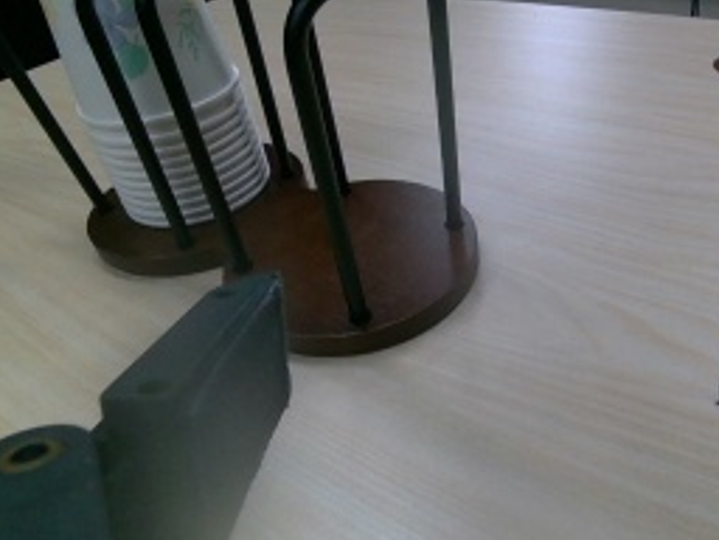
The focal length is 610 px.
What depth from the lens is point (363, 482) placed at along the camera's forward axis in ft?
0.609

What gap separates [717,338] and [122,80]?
236 mm

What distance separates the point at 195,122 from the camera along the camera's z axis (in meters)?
0.226

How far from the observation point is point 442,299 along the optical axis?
0.227m

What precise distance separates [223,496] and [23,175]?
1.255ft

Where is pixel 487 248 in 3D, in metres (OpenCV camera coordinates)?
(0.056, -0.009, 0.262)

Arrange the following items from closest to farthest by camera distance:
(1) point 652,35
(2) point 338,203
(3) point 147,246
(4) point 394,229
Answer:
(2) point 338,203 < (4) point 394,229 < (3) point 147,246 < (1) point 652,35

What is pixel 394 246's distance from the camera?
25.6 cm

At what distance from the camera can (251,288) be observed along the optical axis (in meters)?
0.095

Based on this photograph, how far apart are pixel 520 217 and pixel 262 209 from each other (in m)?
0.121

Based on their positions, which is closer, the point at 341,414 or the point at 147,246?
the point at 341,414

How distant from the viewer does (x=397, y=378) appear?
0.704 feet

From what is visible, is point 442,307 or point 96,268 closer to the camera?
point 442,307

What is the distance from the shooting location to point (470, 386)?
8.08 inches

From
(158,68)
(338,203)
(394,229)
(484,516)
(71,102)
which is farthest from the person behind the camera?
(71,102)

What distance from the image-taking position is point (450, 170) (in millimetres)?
240

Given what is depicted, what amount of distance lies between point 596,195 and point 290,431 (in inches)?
6.96

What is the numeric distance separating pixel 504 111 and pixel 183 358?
32.5cm

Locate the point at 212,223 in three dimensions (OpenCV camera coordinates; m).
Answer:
(-0.067, -0.021, 0.296)

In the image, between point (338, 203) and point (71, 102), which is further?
point (71, 102)

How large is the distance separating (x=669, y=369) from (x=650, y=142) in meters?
0.162

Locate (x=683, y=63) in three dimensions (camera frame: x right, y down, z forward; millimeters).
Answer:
(214, -137, 376)

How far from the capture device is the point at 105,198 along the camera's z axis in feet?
1.063
